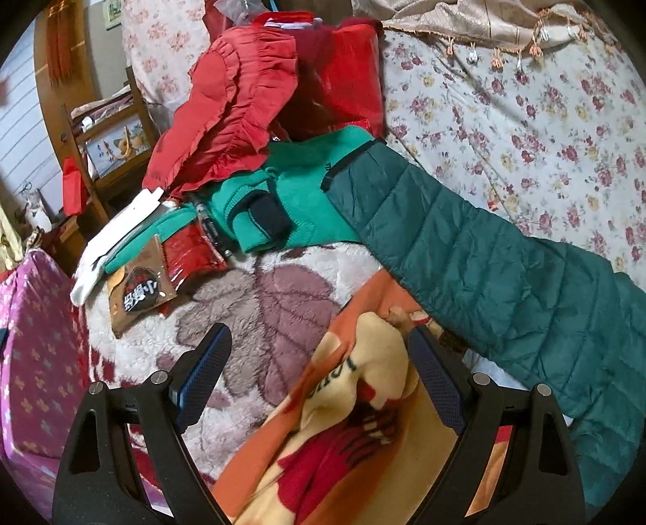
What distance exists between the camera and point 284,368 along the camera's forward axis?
0.187 metres

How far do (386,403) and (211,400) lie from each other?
0.136 meters

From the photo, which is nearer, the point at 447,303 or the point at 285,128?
the point at 447,303

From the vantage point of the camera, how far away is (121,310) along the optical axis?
0.163 metres

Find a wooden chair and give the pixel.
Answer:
(108, 141)

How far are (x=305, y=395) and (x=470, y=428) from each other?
5.58 inches

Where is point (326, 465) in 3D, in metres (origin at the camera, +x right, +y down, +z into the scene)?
(0.005, 0.154, 0.147)

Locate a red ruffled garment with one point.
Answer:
[226, 108]

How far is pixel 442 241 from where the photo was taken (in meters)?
0.233

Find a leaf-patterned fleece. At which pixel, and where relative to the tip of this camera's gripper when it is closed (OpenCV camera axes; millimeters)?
(263, 306), offset (-46, -1, 68)

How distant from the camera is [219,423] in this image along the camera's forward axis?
158 millimetres

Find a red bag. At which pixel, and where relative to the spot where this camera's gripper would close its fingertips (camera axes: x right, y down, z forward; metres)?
(347,76), offset (0.043, -0.328, 0.176)

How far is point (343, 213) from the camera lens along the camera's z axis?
233 millimetres

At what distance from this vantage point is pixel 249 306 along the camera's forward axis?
7.72 inches

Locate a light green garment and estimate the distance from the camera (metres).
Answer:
(298,194), 0.248 metres

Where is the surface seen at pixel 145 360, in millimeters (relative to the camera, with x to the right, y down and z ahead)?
(-147, 80, 161)

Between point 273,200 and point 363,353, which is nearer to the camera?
point 363,353

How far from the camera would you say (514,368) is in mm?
159

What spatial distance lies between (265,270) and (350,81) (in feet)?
1.059

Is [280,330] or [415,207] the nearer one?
[280,330]

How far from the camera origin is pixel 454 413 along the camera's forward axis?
0.062 metres

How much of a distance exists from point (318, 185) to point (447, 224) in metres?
0.147
